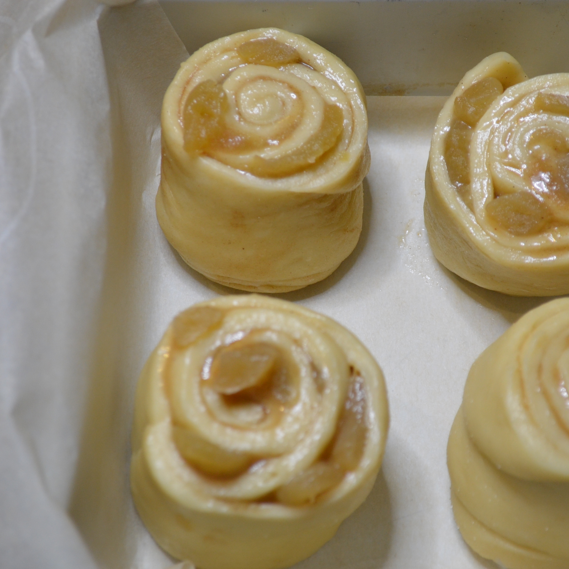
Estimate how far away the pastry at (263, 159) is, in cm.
52.1
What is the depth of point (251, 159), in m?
0.490
